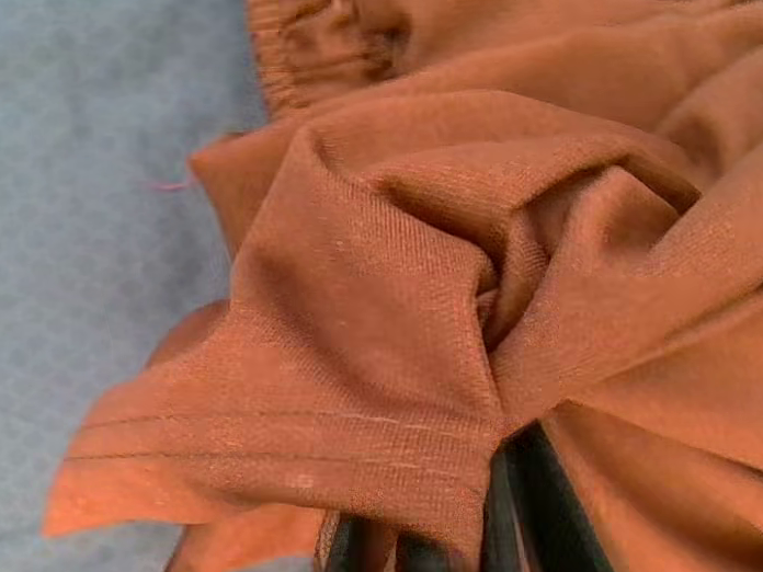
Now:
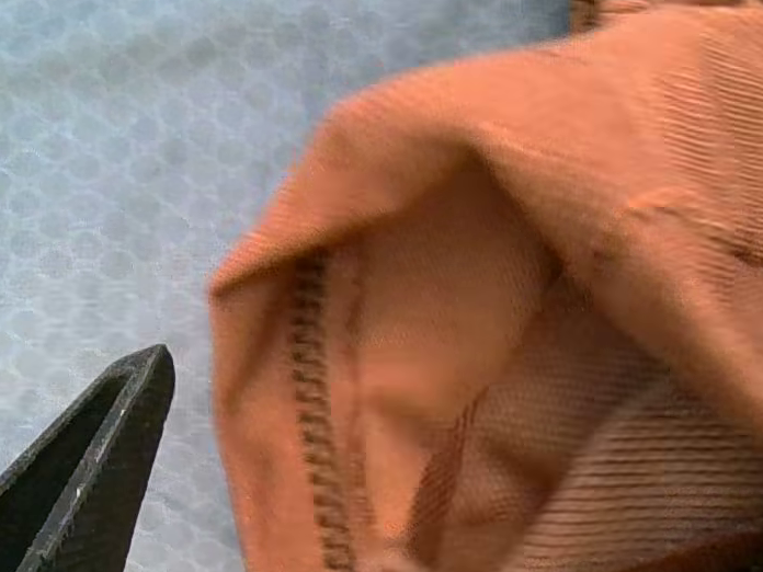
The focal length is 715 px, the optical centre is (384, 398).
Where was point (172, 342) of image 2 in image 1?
[1, 301]
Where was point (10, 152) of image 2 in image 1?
out of view
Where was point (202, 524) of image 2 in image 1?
[50, 430]
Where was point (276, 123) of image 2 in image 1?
[48, 123]
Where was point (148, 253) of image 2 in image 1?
out of view
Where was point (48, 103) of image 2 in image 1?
out of view
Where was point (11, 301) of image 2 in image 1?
out of view
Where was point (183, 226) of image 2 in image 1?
out of view
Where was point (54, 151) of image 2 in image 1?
out of view
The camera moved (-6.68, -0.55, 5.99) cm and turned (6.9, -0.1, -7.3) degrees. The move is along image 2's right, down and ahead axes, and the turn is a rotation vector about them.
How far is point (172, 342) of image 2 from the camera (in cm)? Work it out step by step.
In image 1: (1, 301)
Lens distortion: small
Without the rotation = (1, 301) rotated by (-6.9, 0.1, 7.3) degrees = (17, 341)
Disparity in x = 17 - 172 = -155 px
Pixels from centre = 17 - 384 = -367 px
Depth = (focal length * move right - pixels from centre * move ahead) / disparity = (715 * (-6.68) - (-367) * 5.99) / (-155) = (-4776.2 - (-2198.33)) / (-155) = -2577.87 / (-155) = 16.6 cm
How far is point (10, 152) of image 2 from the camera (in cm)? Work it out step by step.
In image 1: out of view, so can't triangulate
Depth ≈ 15.6 cm
